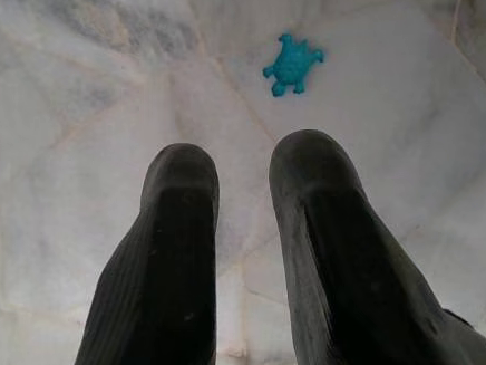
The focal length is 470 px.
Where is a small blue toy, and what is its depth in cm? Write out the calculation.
Pixel: (291, 65)
Edge pixels: (273, 93), (307, 40)
Apparent span = sqrt((307 - 273)^2 + (93 - 40)^2) = 63 px
True span ≈ 9.4 cm
Depth = focal length * true span / apparent span = 470 * 9.4 / 63 = 70.1 cm
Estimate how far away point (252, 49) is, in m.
0.712
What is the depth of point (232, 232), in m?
0.701
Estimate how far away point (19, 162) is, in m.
0.770
